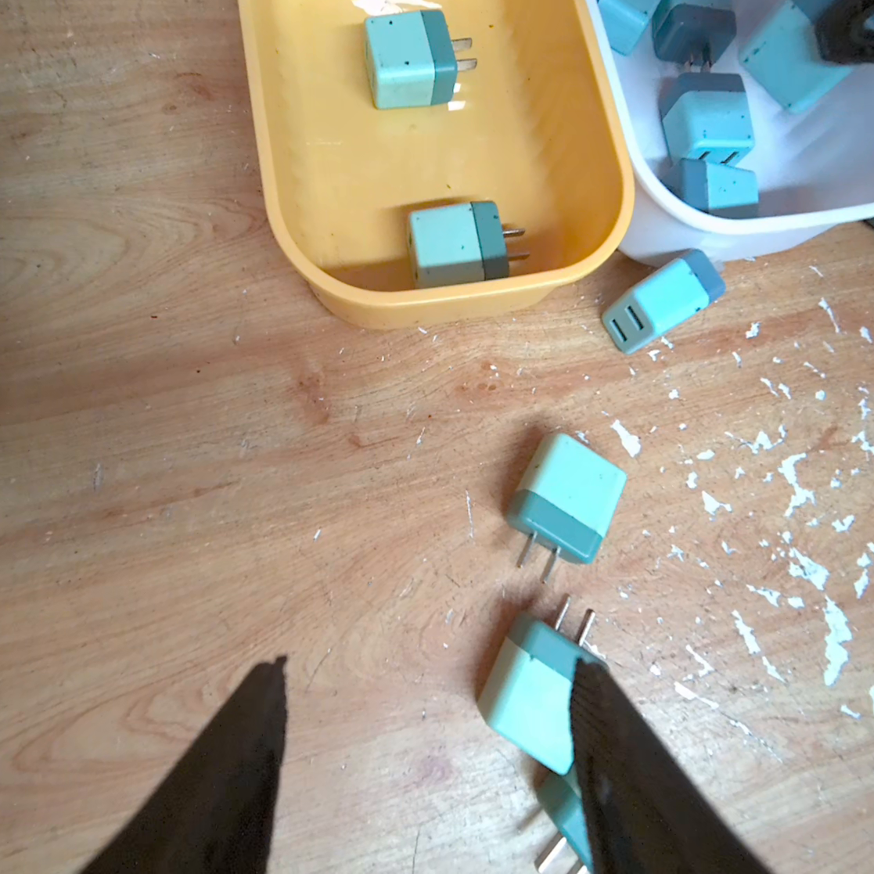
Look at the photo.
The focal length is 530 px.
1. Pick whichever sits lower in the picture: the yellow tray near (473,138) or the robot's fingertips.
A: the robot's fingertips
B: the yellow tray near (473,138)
A
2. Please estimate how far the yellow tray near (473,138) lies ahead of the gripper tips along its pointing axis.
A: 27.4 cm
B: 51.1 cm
A
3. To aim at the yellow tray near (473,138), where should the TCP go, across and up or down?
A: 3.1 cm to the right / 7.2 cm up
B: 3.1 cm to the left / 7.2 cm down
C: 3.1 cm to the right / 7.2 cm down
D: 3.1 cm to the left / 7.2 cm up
A
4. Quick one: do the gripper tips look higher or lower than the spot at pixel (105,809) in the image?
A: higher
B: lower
A
